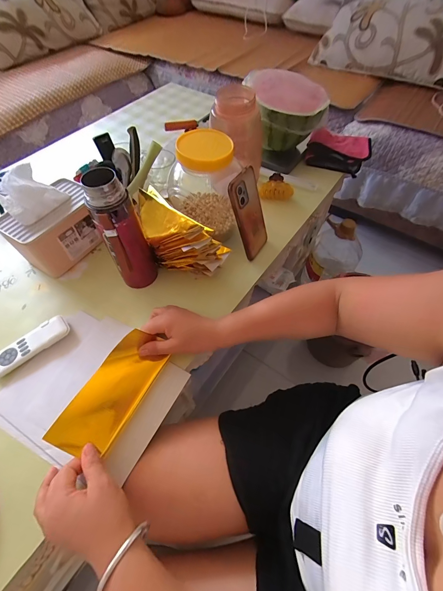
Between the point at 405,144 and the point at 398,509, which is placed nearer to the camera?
the point at 398,509

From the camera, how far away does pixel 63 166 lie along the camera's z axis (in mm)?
864

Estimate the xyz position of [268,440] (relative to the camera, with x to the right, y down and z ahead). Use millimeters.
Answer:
(70, 215, 406)

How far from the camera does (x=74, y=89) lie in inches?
45.55

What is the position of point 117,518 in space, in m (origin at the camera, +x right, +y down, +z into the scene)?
(-0.111, 0.239, 0.292)

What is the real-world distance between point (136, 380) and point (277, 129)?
2.045ft

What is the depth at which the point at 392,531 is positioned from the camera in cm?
23.6

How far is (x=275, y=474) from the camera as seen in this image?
1.259 ft

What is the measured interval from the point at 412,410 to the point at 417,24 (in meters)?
1.802

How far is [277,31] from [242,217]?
65.43 inches

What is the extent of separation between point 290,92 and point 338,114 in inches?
21.08

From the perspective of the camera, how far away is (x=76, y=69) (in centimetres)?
127.5

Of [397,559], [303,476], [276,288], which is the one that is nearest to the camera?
[397,559]

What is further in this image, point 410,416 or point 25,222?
point 25,222

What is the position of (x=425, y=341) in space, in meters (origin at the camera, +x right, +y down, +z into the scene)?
(0.203, 0.046, 0.271)

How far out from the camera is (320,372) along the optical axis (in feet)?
3.072

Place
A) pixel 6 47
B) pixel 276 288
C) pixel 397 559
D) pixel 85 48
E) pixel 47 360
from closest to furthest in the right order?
pixel 397 559, pixel 47 360, pixel 276 288, pixel 6 47, pixel 85 48

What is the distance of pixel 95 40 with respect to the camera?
142.5cm

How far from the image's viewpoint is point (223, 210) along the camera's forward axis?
22.91 inches

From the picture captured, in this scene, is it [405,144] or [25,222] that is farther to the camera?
[405,144]

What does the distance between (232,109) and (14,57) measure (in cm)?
142.7

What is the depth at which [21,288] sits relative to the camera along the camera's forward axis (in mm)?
533

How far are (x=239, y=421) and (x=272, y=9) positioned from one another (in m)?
1.981
